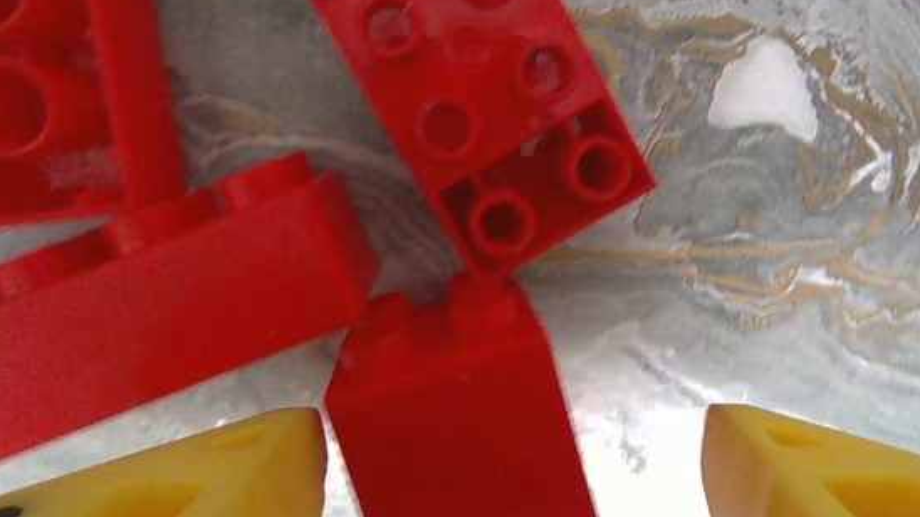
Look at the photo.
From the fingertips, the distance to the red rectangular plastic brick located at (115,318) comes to 5 cm.
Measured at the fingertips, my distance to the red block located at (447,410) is 1 cm.
